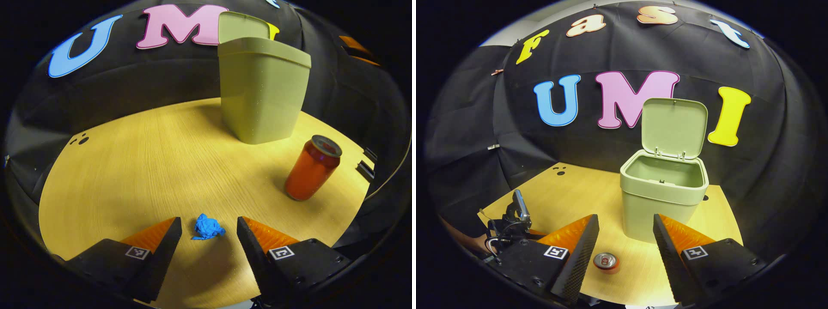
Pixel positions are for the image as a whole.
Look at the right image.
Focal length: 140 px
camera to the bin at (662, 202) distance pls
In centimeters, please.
25.5

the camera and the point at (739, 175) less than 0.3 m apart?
nope

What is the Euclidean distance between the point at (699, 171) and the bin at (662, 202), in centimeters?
15.1

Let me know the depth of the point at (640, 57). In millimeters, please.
418

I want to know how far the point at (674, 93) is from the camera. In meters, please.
0.458

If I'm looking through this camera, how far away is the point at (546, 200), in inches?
21.6

